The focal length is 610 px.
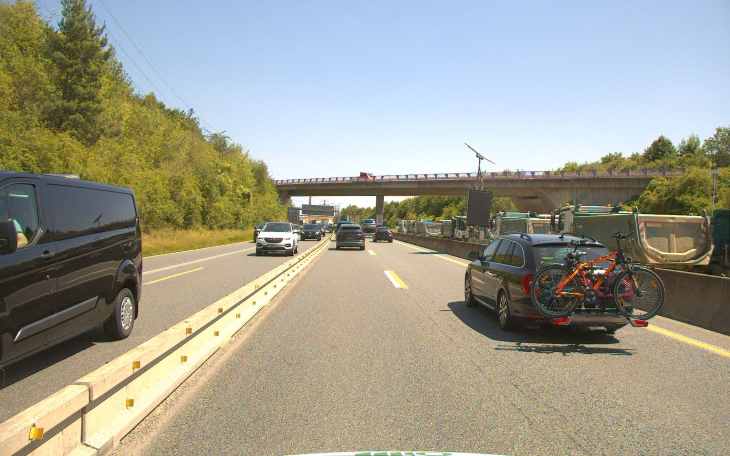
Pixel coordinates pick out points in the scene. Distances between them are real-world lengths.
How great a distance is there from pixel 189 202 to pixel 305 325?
40319 mm

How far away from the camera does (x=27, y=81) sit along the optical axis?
27910 mm

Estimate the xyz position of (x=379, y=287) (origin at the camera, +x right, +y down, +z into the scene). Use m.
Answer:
(0.21, 1.51, 15.31)

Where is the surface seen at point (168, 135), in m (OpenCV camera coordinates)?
(-19.42, -8.11, 58.77)

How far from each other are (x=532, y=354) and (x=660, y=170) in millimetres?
72428

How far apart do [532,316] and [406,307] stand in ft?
12.9

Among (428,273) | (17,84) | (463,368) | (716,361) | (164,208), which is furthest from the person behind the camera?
(164,208)

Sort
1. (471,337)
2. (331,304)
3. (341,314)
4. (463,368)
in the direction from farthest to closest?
(331,304), (341,314), (471,337), (463,368)

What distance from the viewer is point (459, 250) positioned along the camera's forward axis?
3428 cm

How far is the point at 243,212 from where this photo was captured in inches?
2685

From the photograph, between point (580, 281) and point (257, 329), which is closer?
point (580, 281)

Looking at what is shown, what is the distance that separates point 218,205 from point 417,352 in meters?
52.9

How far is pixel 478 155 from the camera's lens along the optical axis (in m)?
36.9

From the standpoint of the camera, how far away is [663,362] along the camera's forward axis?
724 centimetres

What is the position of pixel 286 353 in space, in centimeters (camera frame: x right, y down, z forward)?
(-100, 145, 724)

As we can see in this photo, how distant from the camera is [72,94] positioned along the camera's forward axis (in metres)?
36.3

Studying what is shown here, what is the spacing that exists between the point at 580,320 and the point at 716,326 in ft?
13.4

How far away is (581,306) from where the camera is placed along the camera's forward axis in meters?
7.32

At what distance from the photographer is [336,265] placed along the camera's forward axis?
23668mm

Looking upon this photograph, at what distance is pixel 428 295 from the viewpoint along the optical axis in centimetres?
1397

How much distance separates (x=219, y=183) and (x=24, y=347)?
62529mm

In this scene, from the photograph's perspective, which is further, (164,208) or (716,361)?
(164,208)

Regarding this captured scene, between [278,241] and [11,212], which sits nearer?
[11,212]
